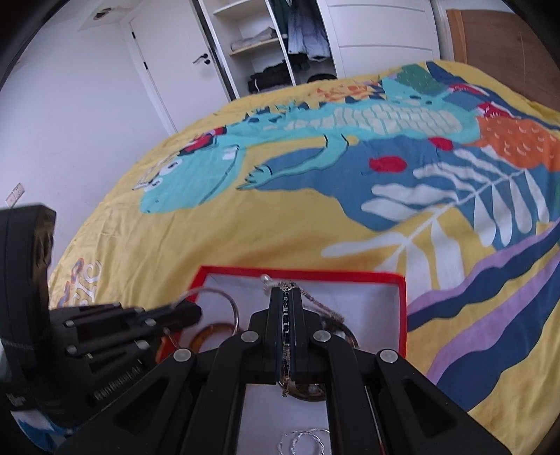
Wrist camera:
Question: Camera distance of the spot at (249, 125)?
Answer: 581 millimetres

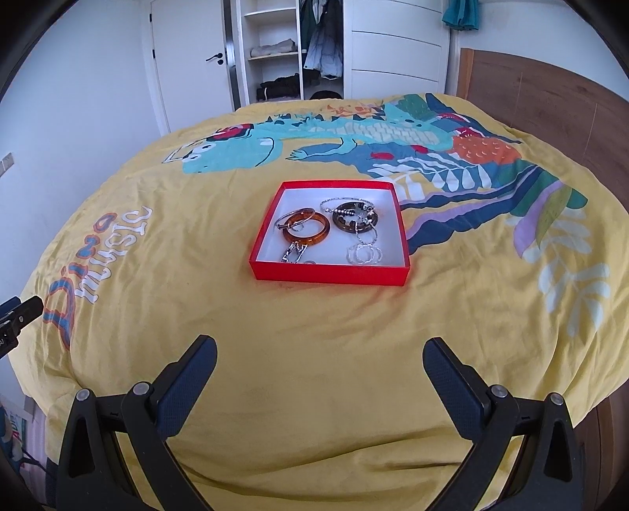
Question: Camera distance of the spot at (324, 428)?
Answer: 199 millimetres

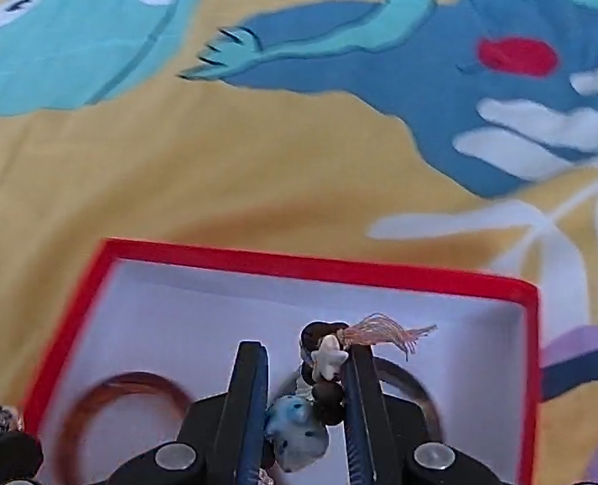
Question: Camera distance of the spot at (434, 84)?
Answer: 321 millimetres

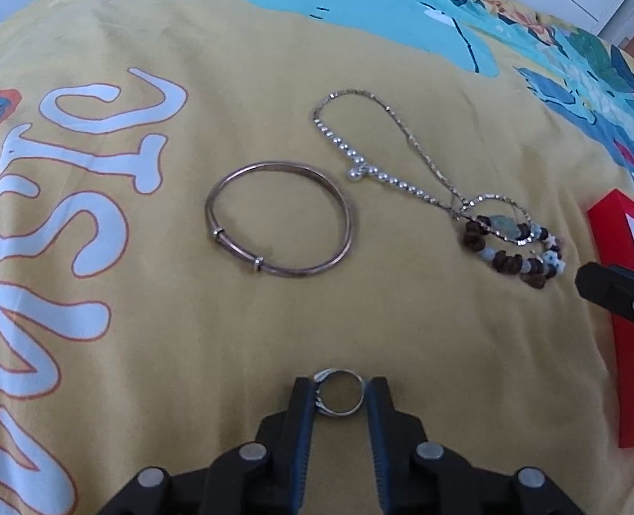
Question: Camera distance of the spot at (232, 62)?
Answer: 202 millimetres

